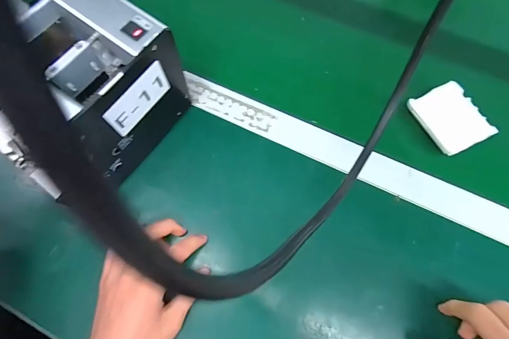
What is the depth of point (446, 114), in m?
0.384
